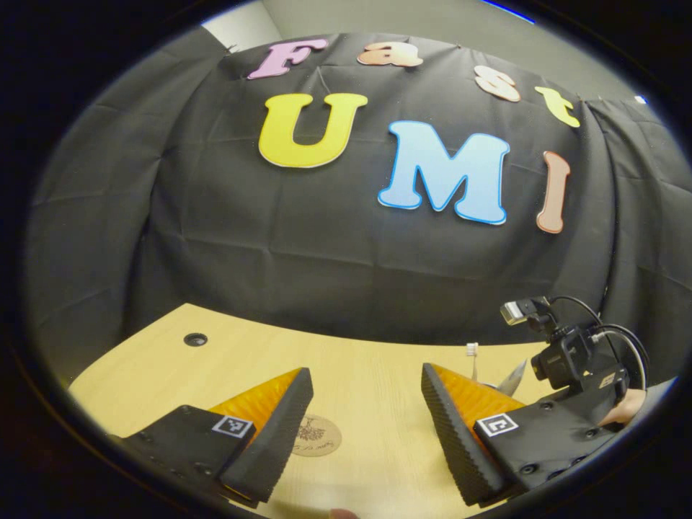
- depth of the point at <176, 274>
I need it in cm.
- About 76 centimetres.
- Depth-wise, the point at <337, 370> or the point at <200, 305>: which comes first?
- The point at <337, 370>.
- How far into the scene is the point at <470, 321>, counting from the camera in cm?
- About 71 centimetres.
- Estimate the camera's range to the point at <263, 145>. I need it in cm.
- About 67 centimetres.
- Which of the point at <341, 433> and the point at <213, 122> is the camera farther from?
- The point at <213, 122>.
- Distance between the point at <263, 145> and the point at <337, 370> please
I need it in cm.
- About 80 centimetres.
